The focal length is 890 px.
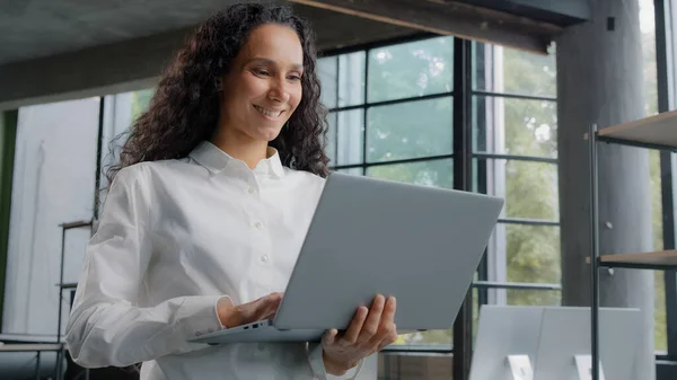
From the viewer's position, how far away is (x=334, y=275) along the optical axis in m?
1.15

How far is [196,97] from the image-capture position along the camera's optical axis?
1511 millimetres

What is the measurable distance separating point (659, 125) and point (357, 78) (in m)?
3.44

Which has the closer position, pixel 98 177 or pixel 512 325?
pixel 98 177

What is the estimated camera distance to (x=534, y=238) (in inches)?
220

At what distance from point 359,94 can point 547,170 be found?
1.37 metres

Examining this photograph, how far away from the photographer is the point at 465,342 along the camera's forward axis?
17.9 ft

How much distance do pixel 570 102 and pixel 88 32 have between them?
4532 millimetres

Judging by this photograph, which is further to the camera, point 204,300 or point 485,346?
point 485,346

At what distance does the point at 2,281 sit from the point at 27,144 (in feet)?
4.73

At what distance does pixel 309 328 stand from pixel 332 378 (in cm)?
24

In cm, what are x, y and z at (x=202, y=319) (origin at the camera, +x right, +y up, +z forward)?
(-18, -18, 121)

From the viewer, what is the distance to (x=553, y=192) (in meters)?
5.61

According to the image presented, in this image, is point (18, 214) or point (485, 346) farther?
point (18, 214)

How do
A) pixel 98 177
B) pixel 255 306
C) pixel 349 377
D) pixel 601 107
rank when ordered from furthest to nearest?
pixel 601 107, pixel 98 177, pixel 349 377, pixel 255 306

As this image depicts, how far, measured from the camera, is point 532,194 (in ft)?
18.5

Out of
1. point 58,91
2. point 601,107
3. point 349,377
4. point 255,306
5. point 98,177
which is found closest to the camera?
point 255,306

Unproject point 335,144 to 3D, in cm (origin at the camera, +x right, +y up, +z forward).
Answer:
(-2, 31, 611)

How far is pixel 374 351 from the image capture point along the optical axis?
50.1 inches

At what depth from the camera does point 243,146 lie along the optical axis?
4.84 ft

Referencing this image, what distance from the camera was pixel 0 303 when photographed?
9.12 m

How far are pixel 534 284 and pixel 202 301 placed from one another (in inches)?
181

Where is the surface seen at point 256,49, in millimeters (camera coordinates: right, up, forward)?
(-132, 228, 1445)
